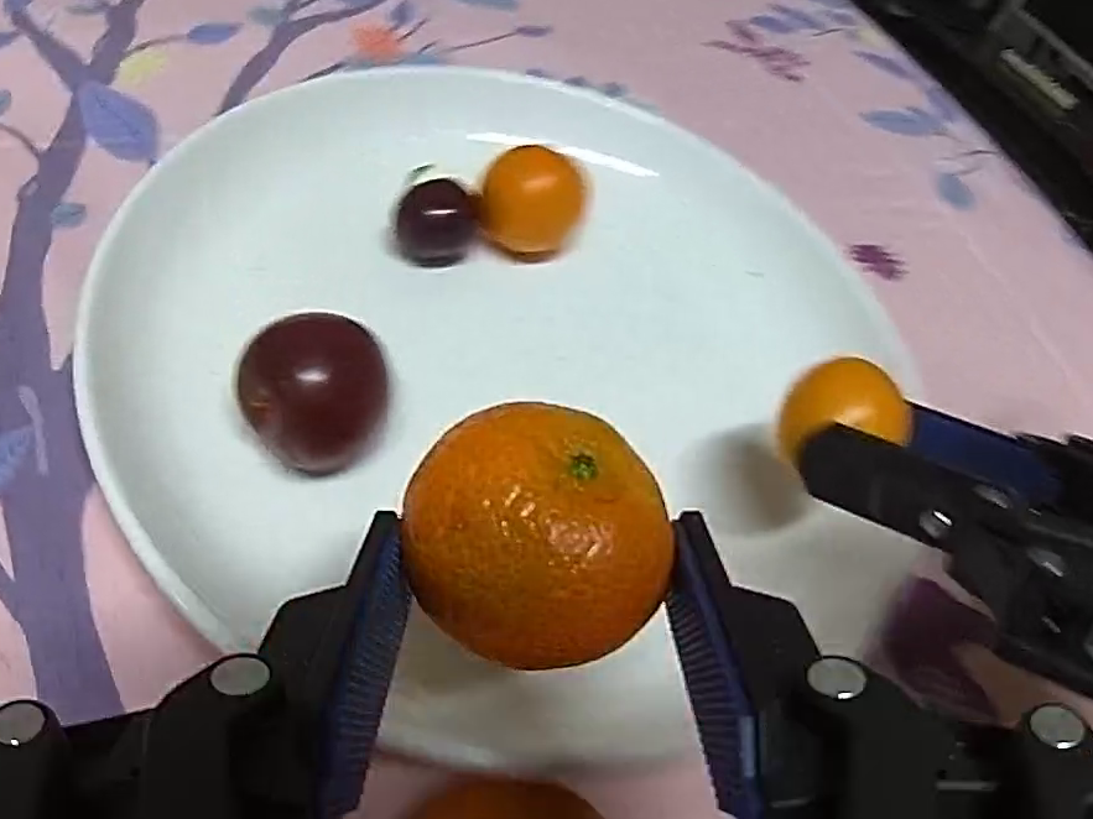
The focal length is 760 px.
hey, quick one: which side does the dark plum @ (308, 373) need to scoot toward to be centred horizontally in the picture?
Options: left | right
right
Which way, up or down in the image, would the large orange @ (535, 523) have to slide to end up at the dark plum @ (308, 373)?
Options: up | down
up
versus the dark plum @ (308, 373), is the white plate @ (693, 295) farther or closer in camera depth?
Options: farther | closer
farther
The large orange @ (535, 523) doesn't move, so does the dark plum @ (308, 373) have to travel farther from the camera or closer to the camera to get to it?
Options: closer | farther
closer
For grasp planning: is the width of the dark plum @ (308, 373) more than 0.024 m?
Options: Yes | No
Yes
Looking at the picture, is the large orange @ (535, 523) down or up from the white plate @ (693, 295)? Just say which.
Options: down | up
down
